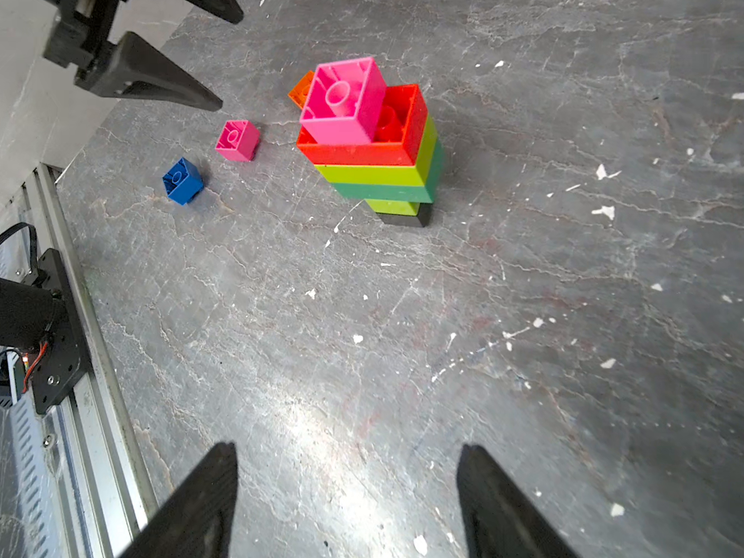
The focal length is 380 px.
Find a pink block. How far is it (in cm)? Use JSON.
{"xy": [340, 114], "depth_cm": 18.4}
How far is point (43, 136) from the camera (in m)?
0.595
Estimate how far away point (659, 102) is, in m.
0.227
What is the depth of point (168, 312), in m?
0.357
